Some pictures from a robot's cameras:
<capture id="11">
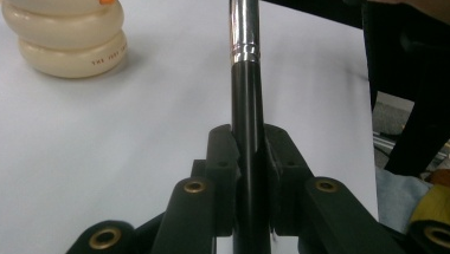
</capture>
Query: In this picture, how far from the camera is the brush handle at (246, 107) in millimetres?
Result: 87
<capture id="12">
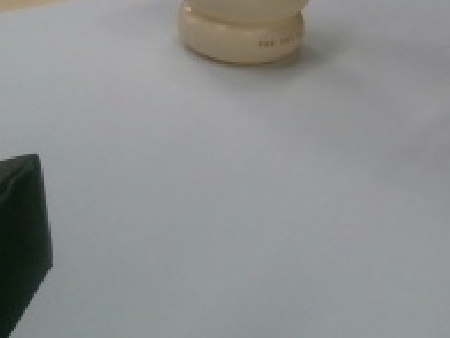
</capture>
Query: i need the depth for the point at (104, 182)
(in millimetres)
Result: 257
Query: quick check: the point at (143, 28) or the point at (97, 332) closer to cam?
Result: point at (97, 332)
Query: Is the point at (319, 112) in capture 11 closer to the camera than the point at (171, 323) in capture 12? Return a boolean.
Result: False
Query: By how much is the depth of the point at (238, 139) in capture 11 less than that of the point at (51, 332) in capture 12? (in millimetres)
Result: 103
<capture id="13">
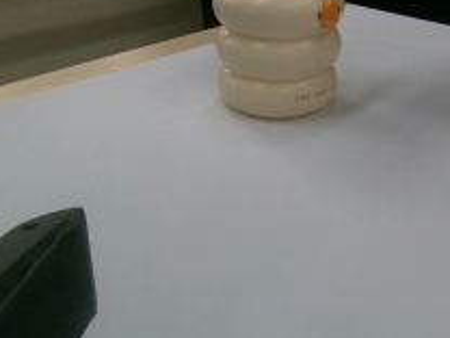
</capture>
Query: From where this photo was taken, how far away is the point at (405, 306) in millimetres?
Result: 211
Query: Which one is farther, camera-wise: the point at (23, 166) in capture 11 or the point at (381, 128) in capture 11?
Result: point at (381, 128) in capture 11
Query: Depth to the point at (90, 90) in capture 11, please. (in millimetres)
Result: 254
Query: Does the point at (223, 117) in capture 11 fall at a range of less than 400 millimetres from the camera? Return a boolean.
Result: True
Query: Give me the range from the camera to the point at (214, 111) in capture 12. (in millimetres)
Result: 321
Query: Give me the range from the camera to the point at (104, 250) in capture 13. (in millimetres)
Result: 258
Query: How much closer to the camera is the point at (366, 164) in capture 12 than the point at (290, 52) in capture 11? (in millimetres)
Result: 93
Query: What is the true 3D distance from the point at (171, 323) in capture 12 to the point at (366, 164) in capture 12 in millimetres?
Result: 151
